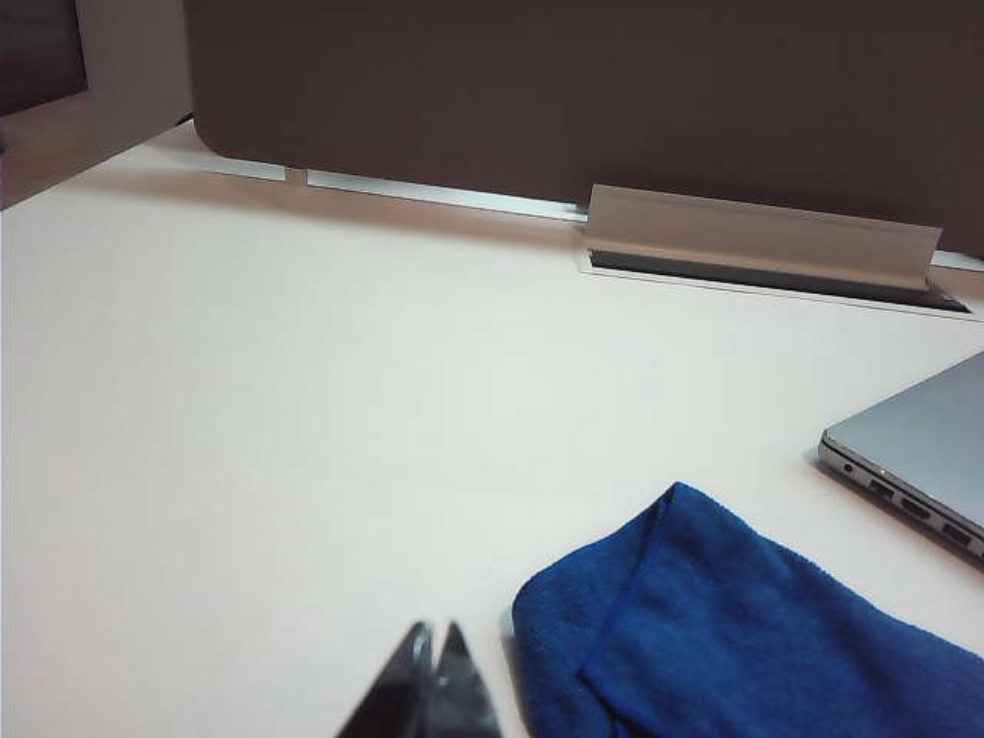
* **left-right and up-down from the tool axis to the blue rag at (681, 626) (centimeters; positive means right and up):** [8.0, -15.0]
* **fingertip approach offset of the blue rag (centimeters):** 13.5
